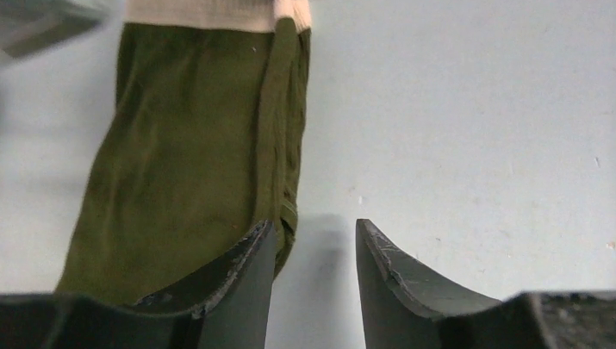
(1) I need to know: is the spot at <38, 71> nearer the camera than the spot at <335, 7> is? Yes or no?
Solution: No
(2) I need to know: is the spot at <463, 96> nearer the camera than the spot at <146, 40> is? Yes or no?
Solution: Yes
(3) I need to know: is the spot at <605, 97> nearer the camera than the spot at <315, 188> is? Yes or no?
Solution: Yes
(4) In this picture, how far from the camera is the spot at <187, 71>, in cm?
Solution: About 20 cm
(5) How far apart are the spot at <315, 188> and the spot at <463, 96> in real space, point to point, in cm?
Solution: About 8 cm
